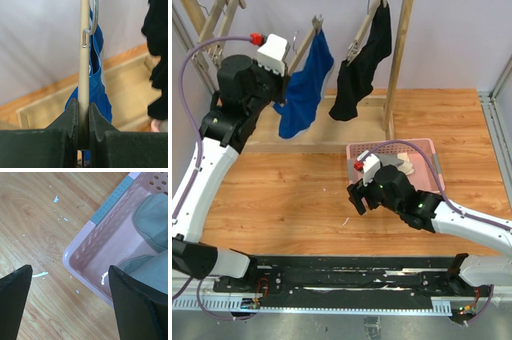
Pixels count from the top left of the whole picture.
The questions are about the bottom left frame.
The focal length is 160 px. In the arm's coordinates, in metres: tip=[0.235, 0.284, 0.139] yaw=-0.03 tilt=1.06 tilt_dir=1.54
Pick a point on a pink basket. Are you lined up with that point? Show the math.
Pink basket: pixel (112, 206)
Where the gripper would land if lowered vertically: (71, 271)
Error right in the image ≈ 0.052 m
Error up in the image ≈ 0.082 m
Image right, in the arm's axes = (cos(yaw), sin(yaw)) = (cos(-0.03), sin(-0.03)) = (1.000, -0.030)
Image up, in the arm's axes = (-sin(yaw), cos(yaw)) = (0.030, 1.000)
Move = error right × image right + error up × image up = 0.052 × (1.000, -0.030) + 0.082 × (0.030, 1.000) = (0.054, 0.080) m
Goal = tip + move = (0.235, 0.284) + (0.054, 0.080) = (0.289, 0.364) m
Length of the move = √(0.054² + 0.080²) = 0.097 m
Lined up (within 0.02 m)? 0.097 ≥ 0.02, so no
